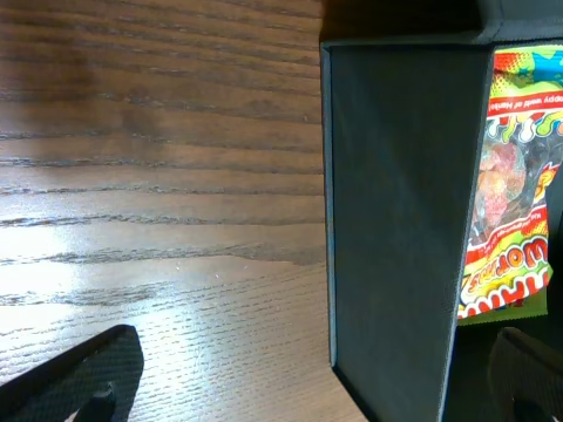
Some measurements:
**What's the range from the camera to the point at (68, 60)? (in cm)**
12.4 centimeters or so.

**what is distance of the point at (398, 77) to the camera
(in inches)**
4.7 inches or so.

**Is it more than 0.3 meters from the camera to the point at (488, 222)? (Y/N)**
N

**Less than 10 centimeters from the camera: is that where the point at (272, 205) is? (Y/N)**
N

